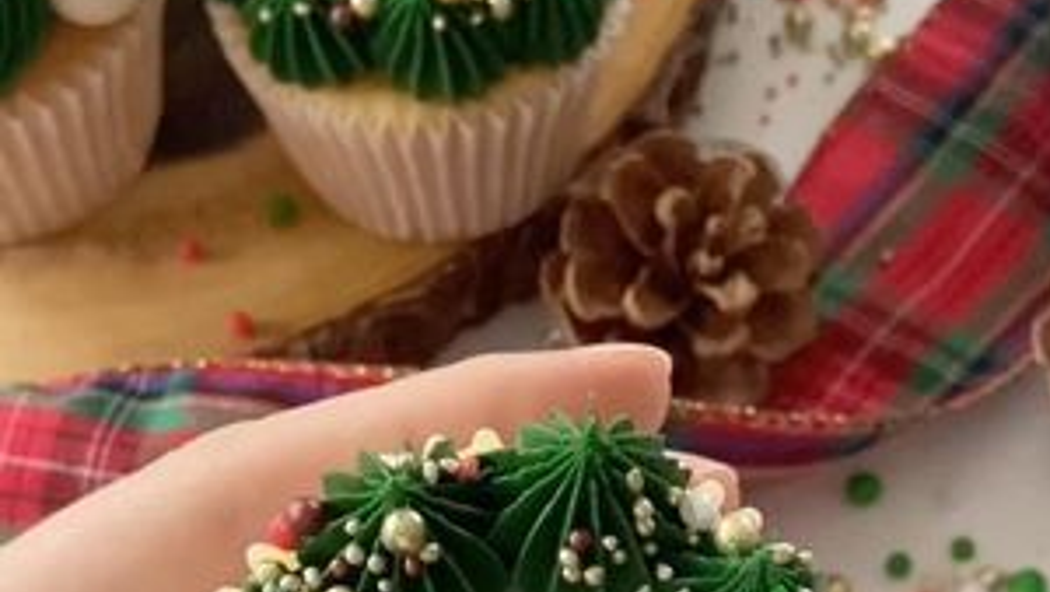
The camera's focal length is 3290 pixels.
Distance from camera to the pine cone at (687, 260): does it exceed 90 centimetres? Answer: no
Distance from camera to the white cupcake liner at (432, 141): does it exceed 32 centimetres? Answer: yes
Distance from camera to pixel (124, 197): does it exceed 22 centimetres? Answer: yes
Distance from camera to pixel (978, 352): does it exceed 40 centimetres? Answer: yes
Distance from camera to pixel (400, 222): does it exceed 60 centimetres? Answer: no
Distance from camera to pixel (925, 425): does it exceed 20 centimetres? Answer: yes
